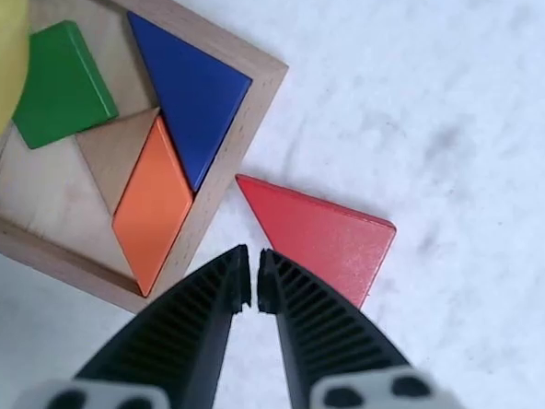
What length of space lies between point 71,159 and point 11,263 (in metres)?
0.057

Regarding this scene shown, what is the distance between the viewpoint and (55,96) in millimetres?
154

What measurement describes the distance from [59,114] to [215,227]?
7.3 cm

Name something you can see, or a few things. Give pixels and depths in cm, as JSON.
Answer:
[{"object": "red triangle", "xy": [328, 236], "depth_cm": 17.2}, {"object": "orange parallelogram", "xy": [154, 207], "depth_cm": 16.5}, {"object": "green square", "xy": [60, 82], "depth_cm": 15.2}, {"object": "blue triangle", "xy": [190, 82], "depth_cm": 15.3}]

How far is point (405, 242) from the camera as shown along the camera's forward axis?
7.16 inches

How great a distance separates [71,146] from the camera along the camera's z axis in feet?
0.544

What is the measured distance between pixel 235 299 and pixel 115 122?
0.086m

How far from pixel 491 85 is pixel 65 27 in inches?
6.28

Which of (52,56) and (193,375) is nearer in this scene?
(193,375)

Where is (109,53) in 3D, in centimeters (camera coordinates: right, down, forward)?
(-6.1, -5.6, 15.6)

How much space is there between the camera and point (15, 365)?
0.197 meters

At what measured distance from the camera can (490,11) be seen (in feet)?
0.511

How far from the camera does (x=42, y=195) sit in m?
0.171

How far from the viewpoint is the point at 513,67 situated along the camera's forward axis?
0.161m

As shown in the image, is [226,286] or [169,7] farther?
[169,7]

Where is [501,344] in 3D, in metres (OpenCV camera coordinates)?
(0.109, 0.067, 0.198)

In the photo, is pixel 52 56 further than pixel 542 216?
No

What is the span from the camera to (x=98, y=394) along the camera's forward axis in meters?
0.074
